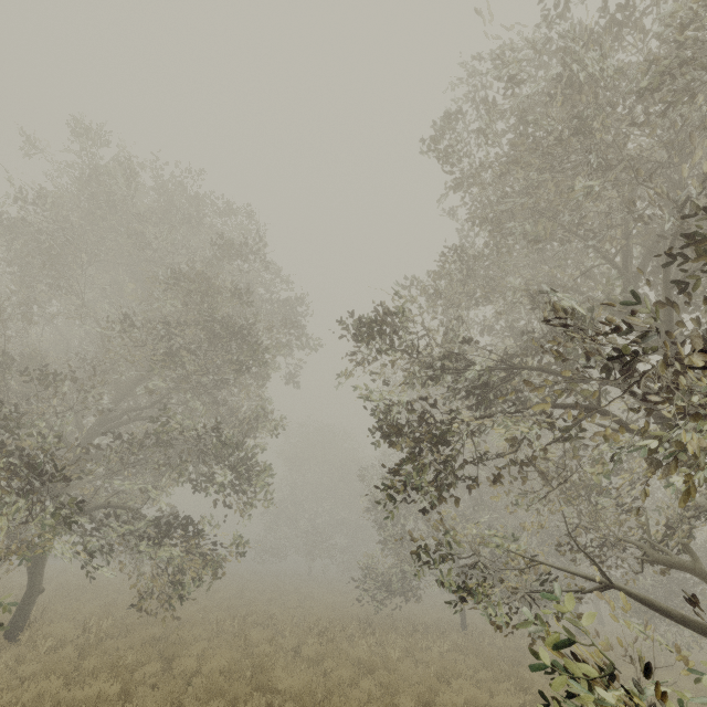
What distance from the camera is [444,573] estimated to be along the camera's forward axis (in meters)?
15.7

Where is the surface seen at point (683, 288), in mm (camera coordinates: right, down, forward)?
(2873, -563, 3080)

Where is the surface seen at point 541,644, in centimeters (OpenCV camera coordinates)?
(818, 1265, 1536)

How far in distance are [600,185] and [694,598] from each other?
4.90m

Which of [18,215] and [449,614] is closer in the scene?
[18,215]

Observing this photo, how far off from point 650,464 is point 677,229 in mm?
4243

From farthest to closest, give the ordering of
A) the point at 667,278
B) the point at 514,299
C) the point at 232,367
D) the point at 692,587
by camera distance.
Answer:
the point at 692,587, the point at 232,367, the point at 514,299, the point at 667,278

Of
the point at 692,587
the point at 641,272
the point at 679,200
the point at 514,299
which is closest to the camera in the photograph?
the point at 641,272

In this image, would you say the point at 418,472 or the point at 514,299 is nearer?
the point at 418,472

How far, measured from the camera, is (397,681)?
8.73 metres

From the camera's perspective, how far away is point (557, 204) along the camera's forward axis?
5.52 m

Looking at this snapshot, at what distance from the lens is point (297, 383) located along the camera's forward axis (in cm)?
1658

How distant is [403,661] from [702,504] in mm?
10050

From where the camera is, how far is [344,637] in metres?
12.5

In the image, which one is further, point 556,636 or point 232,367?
point 232,367

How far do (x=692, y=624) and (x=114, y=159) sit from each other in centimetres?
1817

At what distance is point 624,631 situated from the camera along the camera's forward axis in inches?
830

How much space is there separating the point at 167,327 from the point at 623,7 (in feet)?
36.4

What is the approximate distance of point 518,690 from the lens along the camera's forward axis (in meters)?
9.51

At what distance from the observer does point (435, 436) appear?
5.57 metres

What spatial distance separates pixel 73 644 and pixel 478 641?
14.6 metres

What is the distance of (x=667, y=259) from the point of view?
16.9 ft
